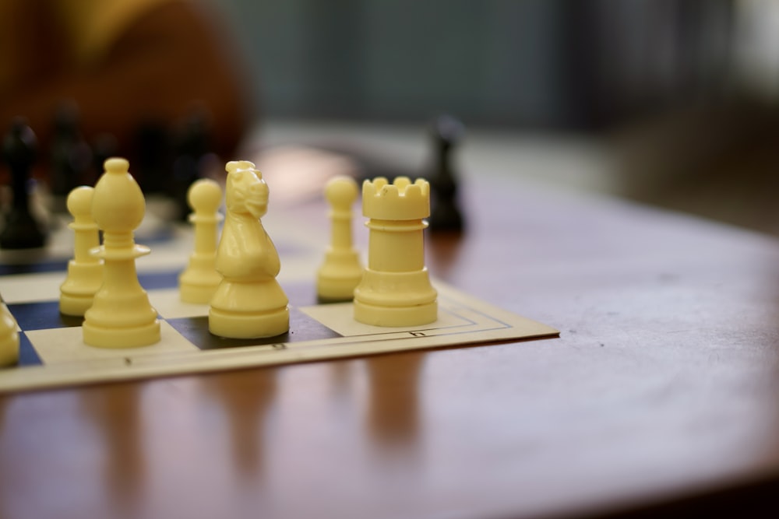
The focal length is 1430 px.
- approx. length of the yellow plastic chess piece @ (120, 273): 6.8 centimetres
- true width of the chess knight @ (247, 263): 2.3 centimetres
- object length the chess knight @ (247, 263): 6.5 centimetres
